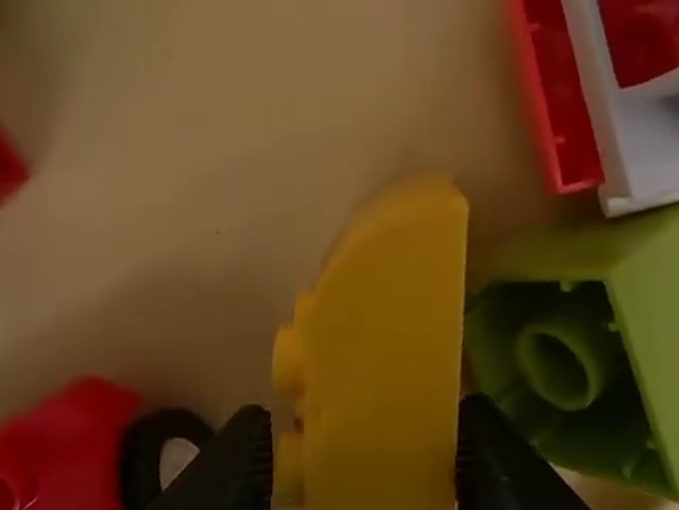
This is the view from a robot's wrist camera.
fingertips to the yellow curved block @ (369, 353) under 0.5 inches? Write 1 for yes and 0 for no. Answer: 0
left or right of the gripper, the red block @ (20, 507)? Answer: The lateral correction needed for the red block @ (20, 507) is to the left.
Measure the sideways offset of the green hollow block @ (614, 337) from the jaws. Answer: To be in line with the green hollow block @ (614, 337), the fingertips should slide 3.3 centimetres right.
